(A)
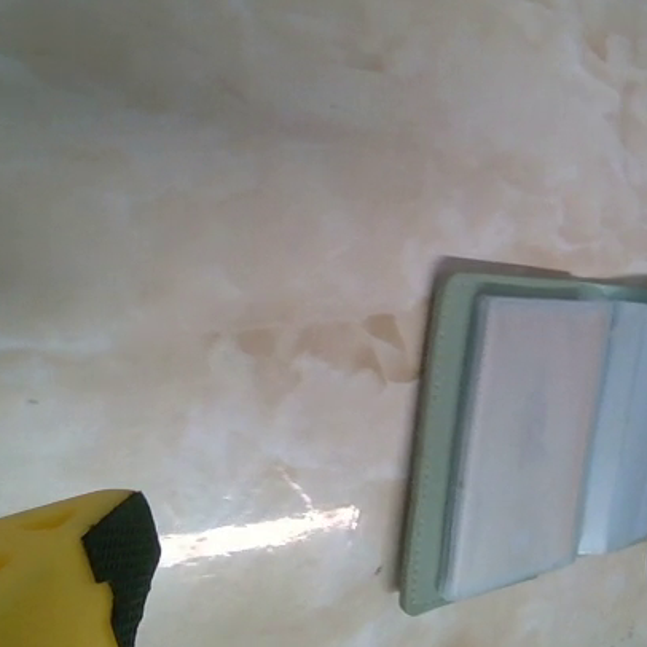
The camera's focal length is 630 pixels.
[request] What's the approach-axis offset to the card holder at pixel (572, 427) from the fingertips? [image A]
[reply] 102 millimetres
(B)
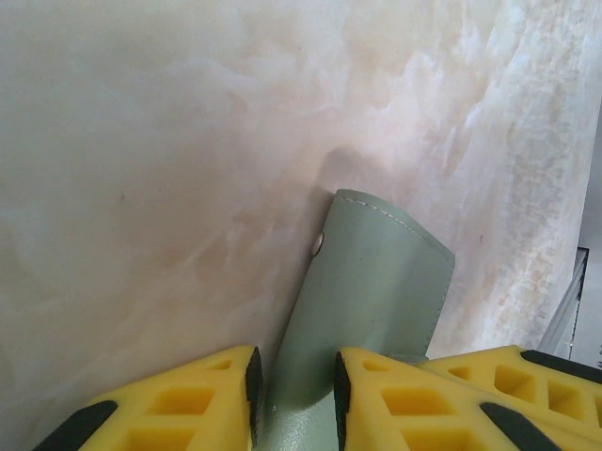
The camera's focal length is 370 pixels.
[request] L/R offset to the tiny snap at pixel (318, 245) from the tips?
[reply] Right by 5 millimetres
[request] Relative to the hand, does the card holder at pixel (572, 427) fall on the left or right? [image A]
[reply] Right
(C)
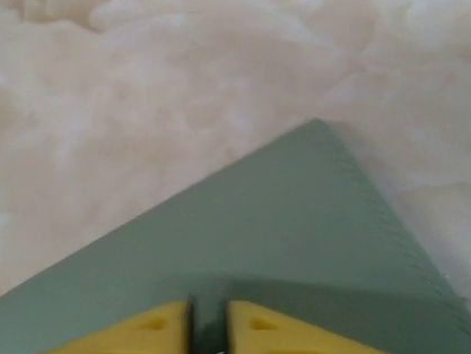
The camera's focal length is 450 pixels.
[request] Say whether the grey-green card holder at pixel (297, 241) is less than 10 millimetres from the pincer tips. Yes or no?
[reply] No
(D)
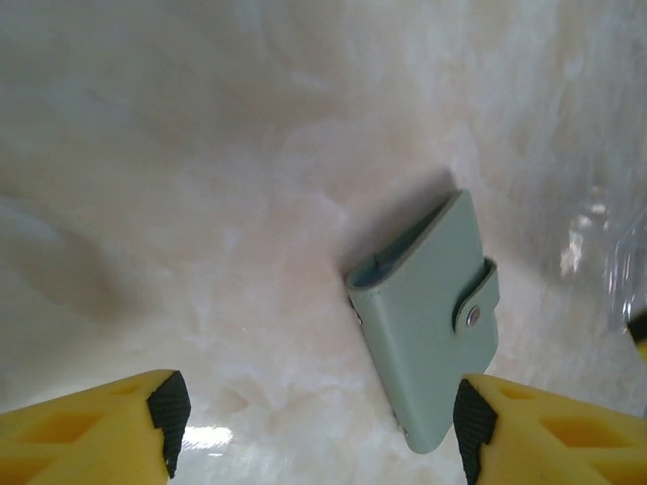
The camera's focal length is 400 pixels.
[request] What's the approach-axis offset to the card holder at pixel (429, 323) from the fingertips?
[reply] 68 millimetres
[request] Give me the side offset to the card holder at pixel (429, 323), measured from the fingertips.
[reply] Right by 47 millimetres
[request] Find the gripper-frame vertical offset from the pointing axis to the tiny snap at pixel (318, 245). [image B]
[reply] Up by 24 millimetres
